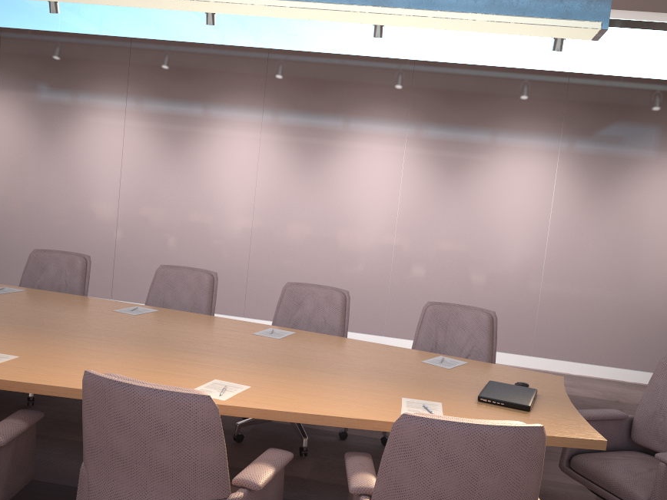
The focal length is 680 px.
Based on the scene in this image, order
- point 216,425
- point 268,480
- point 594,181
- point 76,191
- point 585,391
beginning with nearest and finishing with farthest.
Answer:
point 216,425
point 268,480
point 585,391
point 594,181
point 76,191

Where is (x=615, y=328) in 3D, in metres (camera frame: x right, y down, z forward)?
(2.88, 0.80, 6.88)

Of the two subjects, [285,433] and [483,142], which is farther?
[483,142]

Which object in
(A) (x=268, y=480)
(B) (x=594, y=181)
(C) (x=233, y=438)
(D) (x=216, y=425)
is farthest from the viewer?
(B) (x=594, y=181)

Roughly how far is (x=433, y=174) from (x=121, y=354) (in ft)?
15.1

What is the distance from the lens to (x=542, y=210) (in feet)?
22.7

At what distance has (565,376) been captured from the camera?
6822mm

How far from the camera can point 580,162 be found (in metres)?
6.83

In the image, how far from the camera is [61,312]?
3.89m

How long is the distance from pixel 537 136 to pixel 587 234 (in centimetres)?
112

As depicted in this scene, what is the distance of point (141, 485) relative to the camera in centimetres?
214

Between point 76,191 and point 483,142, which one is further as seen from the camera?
point 76,191

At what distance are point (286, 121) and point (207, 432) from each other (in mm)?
5572

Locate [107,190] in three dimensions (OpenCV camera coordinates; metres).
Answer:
(-2.53, -0.67, 7.69)

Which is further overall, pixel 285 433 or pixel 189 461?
pixel 285 433

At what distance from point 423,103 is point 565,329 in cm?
276

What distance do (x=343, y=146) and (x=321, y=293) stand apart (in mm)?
2981

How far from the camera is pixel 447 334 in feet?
14.3

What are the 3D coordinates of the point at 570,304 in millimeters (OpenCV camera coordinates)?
(2431, 559, 6932)

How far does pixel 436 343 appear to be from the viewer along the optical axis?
4355mm

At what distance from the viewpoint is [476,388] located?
3.18 meters

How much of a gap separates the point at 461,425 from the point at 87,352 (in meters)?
1.87

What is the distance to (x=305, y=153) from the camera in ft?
23.9
